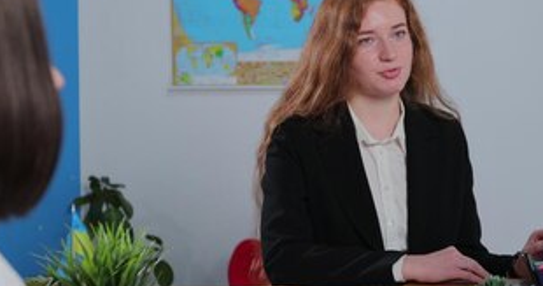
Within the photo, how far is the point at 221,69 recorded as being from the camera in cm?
463

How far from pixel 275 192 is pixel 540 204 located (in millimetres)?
2673

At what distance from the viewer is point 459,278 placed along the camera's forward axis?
208 cm

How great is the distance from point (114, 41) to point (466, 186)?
2.50 m

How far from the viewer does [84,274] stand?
4.85 feet

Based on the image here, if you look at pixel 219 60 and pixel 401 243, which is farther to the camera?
pixel 219 60

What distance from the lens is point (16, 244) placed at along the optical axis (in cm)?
452

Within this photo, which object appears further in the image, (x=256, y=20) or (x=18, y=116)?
(x=256, y=20)

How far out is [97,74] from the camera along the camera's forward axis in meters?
4.69

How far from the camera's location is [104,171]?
474cm

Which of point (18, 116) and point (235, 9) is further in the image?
point (235, 9)

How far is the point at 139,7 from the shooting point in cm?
465

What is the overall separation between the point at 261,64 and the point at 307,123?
218 centimetres

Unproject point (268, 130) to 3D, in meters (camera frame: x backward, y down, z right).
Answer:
(-2.51, -0.03, -0.01)

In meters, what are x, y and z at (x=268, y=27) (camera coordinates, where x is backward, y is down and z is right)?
(-4.60, -0.53, -0.01)

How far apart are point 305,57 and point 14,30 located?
180 centimetres

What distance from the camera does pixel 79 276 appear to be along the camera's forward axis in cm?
149

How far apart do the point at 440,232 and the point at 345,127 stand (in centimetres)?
36

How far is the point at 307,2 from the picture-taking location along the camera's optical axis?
4581 millimetres

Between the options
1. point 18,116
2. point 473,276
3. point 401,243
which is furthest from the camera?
point 401,243

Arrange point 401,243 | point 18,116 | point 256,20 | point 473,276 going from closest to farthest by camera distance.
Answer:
point 18,116
point 473,276
point 401,243
point 256,20

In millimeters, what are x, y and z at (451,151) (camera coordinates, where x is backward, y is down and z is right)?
(-2547, 22, 462)

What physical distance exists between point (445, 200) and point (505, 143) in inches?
90.1
